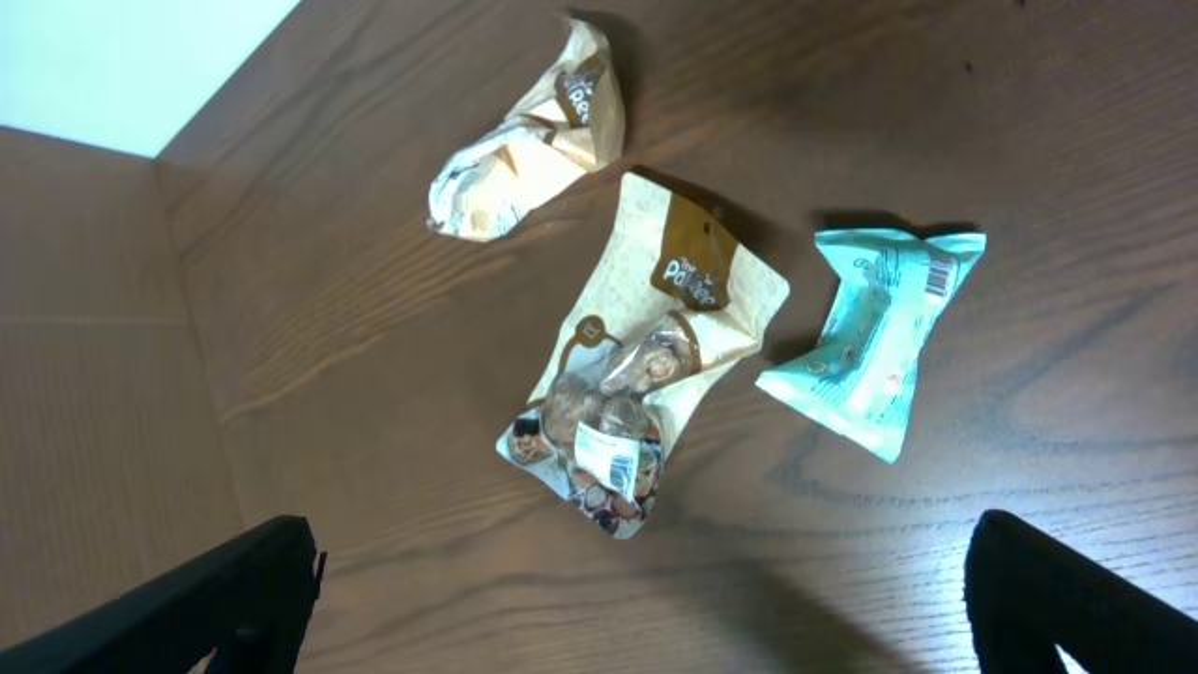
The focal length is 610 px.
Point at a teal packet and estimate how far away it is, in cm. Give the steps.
Position in the image: (847, 384)
Endpoints: (824, 424), (904, 232)
Apparent span = √((904 − 824)² + (424 − 232)²) = 208 px
Real span ≈ 11.2 cm
Depth = focal length × real span ÷ apparent span = 610 × 11.2 ÷ 208 = 32.8 cm
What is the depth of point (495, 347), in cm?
48.8
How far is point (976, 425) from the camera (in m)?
0.331
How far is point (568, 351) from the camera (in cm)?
44.9
